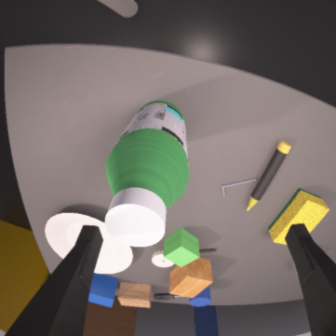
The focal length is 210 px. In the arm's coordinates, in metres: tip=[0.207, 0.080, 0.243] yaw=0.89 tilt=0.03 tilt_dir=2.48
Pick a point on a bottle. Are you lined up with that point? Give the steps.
Bottle: pixel (146, 172)
Where the gripper would land: (187, 128)
Gap right in the image ≈ -0.027 m
Gap up in the image ≈ 0.019 m (as if seen from straight overhead; perspective puts the point's pixel below the landing spot)
Image right, in the arm's axes = (cos(yaw), sin(yaw)) = (cos(0.89), sin(0.89)) = (0.629, 0.777)
Image up, in the arm's axes = (-sin(yaw), cos(yaw)) = (-0.777, 0.629)
Move = gap right * image right + gap up * image up = -0.027 * (0.629, 0.777) + 0.019 * (-0.777, 0.629) = (-0.032, -0.009) m
Target = tip + move = (0.207, 0.080) + (-0.032, -0.009) = (0.175, 0.071) m
Distance to move = sqrt((-0.032)^2 + (-0.009)^2) = 0.033 m
Lined up (within 0.02 m)? 0.033 >= 0.02, so no
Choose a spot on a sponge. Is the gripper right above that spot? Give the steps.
Sponge: pixel (298, 213)
Where the gripper would land: (187, 128)
Gap right in the image ≈ 0.160 m
Gap up in the image ≈ -0.105 m
Image right, in the arm's axes = (cos(yaw), sin(yaw)) = (cos(0.89), sin(0.89)) = (0.629, 0.777)
Image up, in the arm's axes = (-sin(yaw), cos(yaw)) = (-0.777, 0.629)
Move = gap right * image right + gap up * image up = 0.160 * (0.629, 0.777) + (-0.105) * (-0.777, 0.629) = (0.182, 0.058) m
Target = tip + move = (0.207, 0.080) + (0.182, 0.058) = (0.389, 0.138) m
Distance to move = sqrt(0.182^2 + 0.058^2) = 0.191 m
Lined up (within 0.02 m)? 0.191 >= 0.02, so no
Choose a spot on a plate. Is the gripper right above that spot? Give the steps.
Plate: pixel (67, 235)
Where the gripper would land: (187, 128)
Gap right in the image ≈ -0.204 m
Gap up in the image ≈ -0.186 m
Image right, in the arm's axes = (cos(yaw), sin(yaw)) = (cos(0.89), sin(0.89)) = (0.629, 0.777)
Image up, in the arm's axes = (-sin(yaw), cos(yaw)) = (-0.777, 0.629)
Move = gap right * image right + gap up * image up = -0.204 * (0.629, 0.777) + (-0.186) * (-0.777, 0.629) = (0.016, -0.276) m
Target = tip + move = (0.207, 0.080) + (0.016, -0.276) = (0.223, -0.196) m
Distance to move = sqrt(0.016^2 + (-0.276)^2) = 0.276 m
Lined up (within 0.02 m)? 0.276 >= 0.02, so no
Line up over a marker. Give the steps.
Marker: pixel (269, 173)
Where the gripper would land: (187, 128)
Gap right in the image ≈ 0.104 m
Gap up in the image ≈ -0.051 m
Image right, in the arm's axes = (cos(yaw), sin(yaw)) = (cos(0.89), sin(0.89)) = (0.629, 0.777)
Image up, in the arm's axes = (-sin(yaw), cos(yaw)) = (-0.777, 0.629)
Move = gap right * image right + gap up * image up = 0.104 * (0.629, 0.777) + (-0.051) * (-0.777, 0.629) = (0.105, 0.049) m
Target = tip + move = (0.207, 0.080) + (0.105, 0.049) = (0.312, 0.129) m
Distance to move = sqrt(0.105^2 + 0.049^2) = 0.116 m
Lined up to begin with (within 0.02 m)? 0.116 >= 0.02, so no
